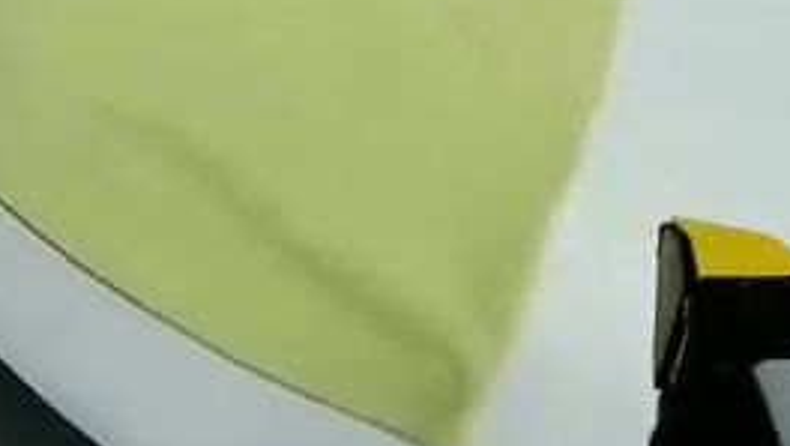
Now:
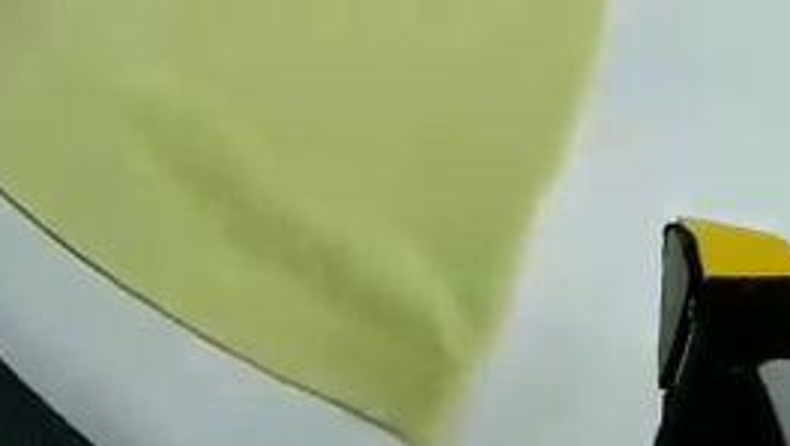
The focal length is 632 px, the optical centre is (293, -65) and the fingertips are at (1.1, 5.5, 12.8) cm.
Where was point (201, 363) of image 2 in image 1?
[208, 370]
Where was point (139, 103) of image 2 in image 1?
[140, 116]
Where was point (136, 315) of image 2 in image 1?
[137, 322]
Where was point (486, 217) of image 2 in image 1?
[495, 237]
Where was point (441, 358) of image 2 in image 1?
[456, 371]
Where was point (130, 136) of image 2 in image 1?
[132, 148]
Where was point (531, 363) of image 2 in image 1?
[543, 377]
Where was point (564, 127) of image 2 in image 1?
[572, 147]
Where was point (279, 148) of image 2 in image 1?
[284, 163]
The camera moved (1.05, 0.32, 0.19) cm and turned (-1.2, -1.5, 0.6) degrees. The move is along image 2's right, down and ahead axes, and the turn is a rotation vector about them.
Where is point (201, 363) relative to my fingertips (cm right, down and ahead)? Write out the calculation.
In image 1: (208, 370)
Lens distortion: too large to triangulate
Depth ≈ 15.8 cm
Right of the camera ≈ -2.8 cm
Down from the camera ≈ 13.0 cm
Offset = (right, down, depth) − fingertips = (-2.8, 13.0, 15.8) − (1.1, 5.5, 12.8) = (-3.9, 7.5, 3.0) cm
Between the fingers? no
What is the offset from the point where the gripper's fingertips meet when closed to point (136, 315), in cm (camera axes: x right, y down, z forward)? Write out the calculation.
In image 1: (137, 322)
Lens distortion: too large to triangulate
Depth ≈ 17.2 cm
Right of the camera ≈ -5.0 cm
Down from the camera ≈ 12.2 cm
Offset = (right, down, depth) − fingertips = (-5.0, 12.2, 17.2) − (1.1, 5.5, 12.8) = (-6.1, 6.7, 4.4) cm
Between the fingers? no
